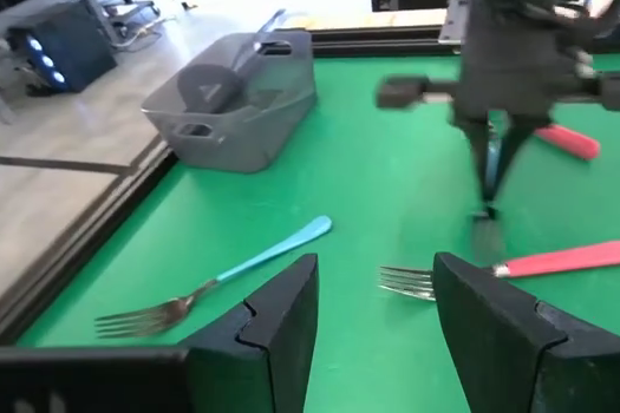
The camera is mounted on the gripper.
- tool tip to the blue-handled fork at pixel (214,283): 25cm
